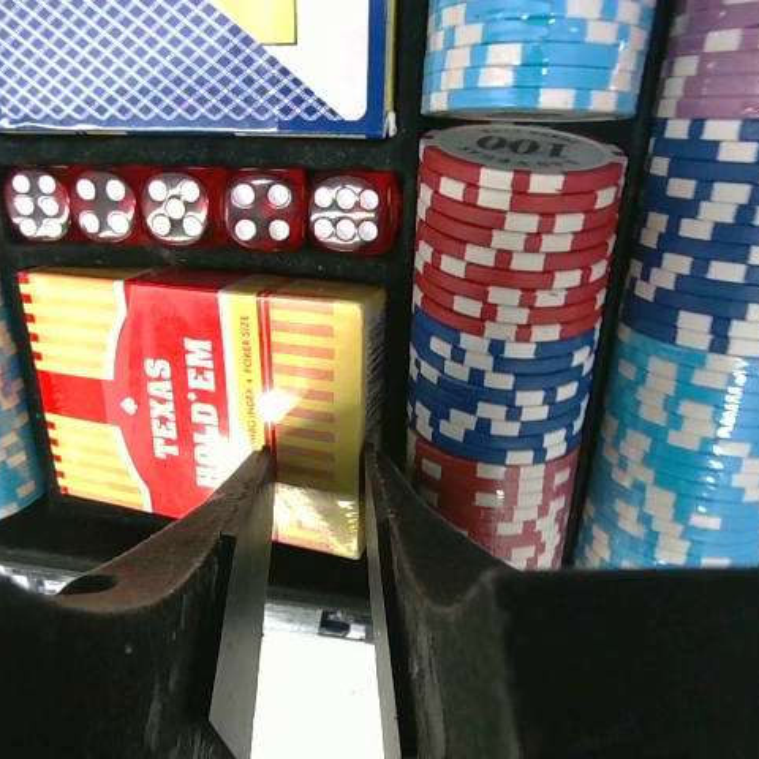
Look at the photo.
Operator: How far does the red deck seen at <198, 396> lie from the point of view of this shot?
Robot: Approximately 5.9 in
Operator: Is the red deck seen at <198, 396> positioned to the left or right of the gripper in this frame?
Robot: Left
